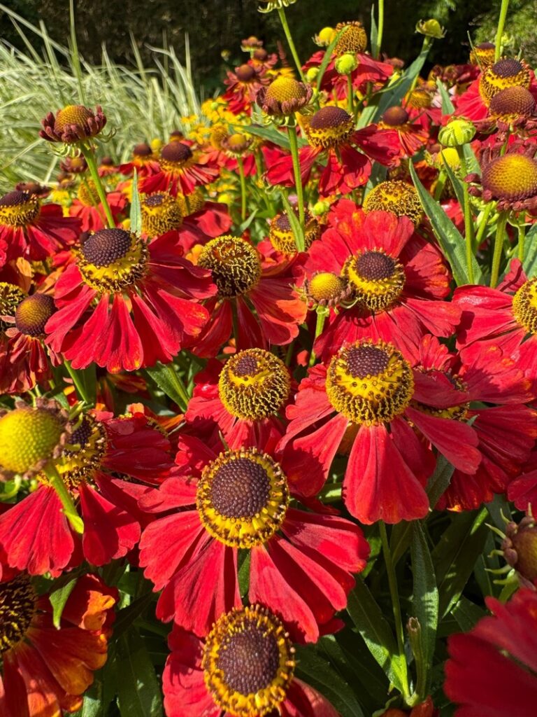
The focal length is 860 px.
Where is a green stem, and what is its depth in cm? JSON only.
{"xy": [394, 602], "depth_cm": 20.3}
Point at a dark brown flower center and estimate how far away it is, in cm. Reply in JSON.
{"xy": [106, 246], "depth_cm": 24.6}
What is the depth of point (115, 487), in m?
0.225
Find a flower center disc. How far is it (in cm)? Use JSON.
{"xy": [242, 498], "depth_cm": 19.3}
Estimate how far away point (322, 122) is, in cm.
30.2
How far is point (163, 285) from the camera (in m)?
0.258
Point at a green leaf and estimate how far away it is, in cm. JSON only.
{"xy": [423, 605], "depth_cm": 20.5}
